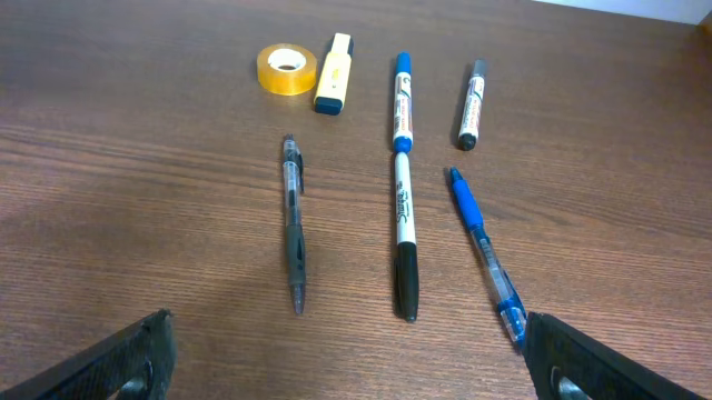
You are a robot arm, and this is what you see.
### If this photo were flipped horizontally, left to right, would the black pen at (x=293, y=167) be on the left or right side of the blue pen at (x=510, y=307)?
Right.

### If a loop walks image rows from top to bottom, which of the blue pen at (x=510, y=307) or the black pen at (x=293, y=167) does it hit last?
The blue pen.

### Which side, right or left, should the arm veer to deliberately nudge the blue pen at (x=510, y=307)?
Right.

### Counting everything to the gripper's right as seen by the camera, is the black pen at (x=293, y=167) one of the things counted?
No.

